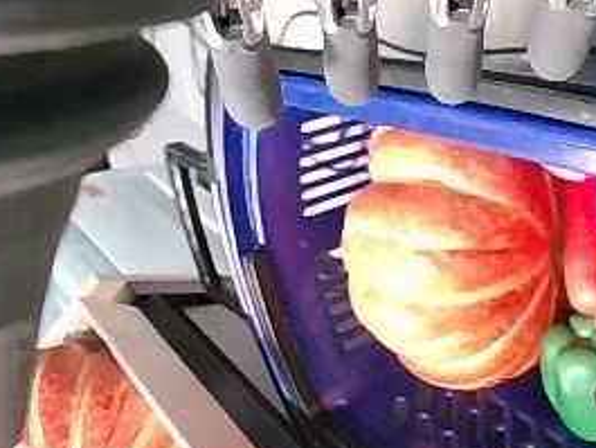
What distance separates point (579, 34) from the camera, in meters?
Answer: 0.159 m, roughly.
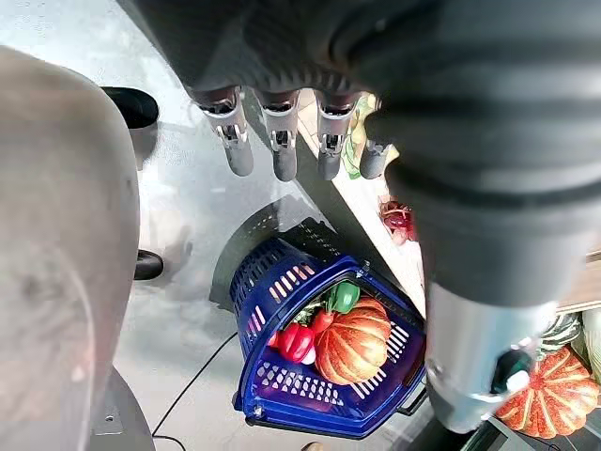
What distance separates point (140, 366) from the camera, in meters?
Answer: 0.713 m, roughly.
